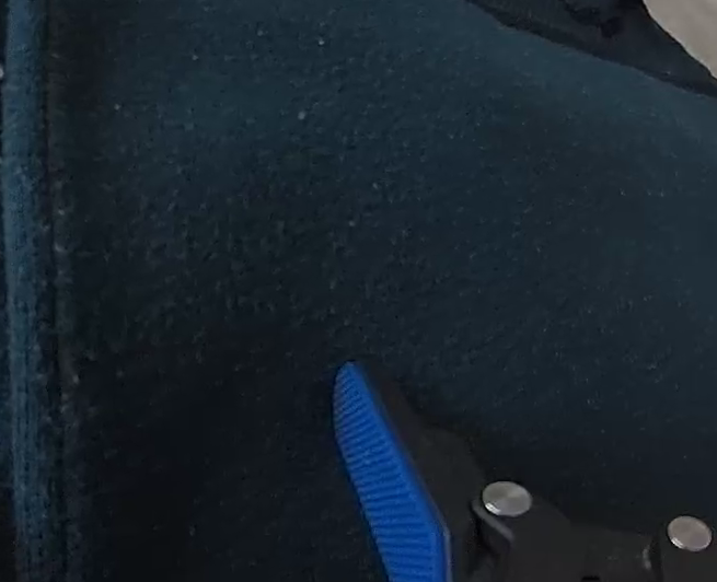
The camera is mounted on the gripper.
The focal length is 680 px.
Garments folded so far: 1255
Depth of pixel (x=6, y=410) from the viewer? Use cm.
approx. 8.8 centimeters
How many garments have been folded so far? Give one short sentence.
So far, 1255 garments have been folded.
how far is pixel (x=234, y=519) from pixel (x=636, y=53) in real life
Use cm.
approx. 27.8 centimeters
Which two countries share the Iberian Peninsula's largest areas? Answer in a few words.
Spain and Portugal
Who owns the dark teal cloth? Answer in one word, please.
Unknown
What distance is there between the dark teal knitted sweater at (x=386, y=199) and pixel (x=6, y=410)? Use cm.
approx. 8.7 centimeters
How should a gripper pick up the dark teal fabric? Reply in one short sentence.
Pinch a fold or the raised edge gently and lift slowly so the cloth doesn't snag.
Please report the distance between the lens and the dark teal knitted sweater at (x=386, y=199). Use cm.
approx. 14.2 centimeters
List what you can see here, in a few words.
Dark teal fabric, blue-padded black gripper finger
